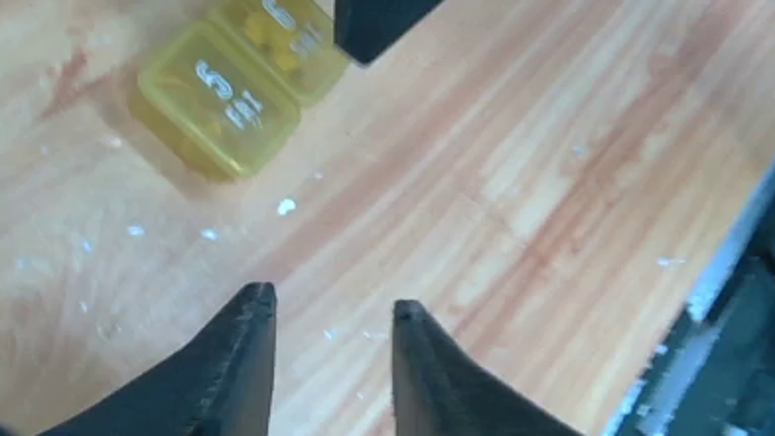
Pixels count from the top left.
[request] From the wrist camera, does the translucent yellow case seen at (269, 12) show up left or right of the gripper?
[reply] Left.
